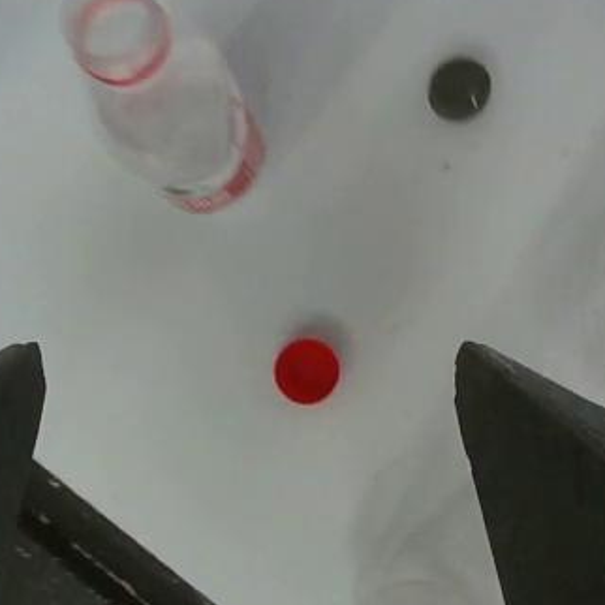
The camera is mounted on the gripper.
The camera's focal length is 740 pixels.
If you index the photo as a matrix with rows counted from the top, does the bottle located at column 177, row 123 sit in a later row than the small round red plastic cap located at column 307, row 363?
no

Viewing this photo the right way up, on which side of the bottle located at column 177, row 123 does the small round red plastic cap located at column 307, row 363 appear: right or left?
right

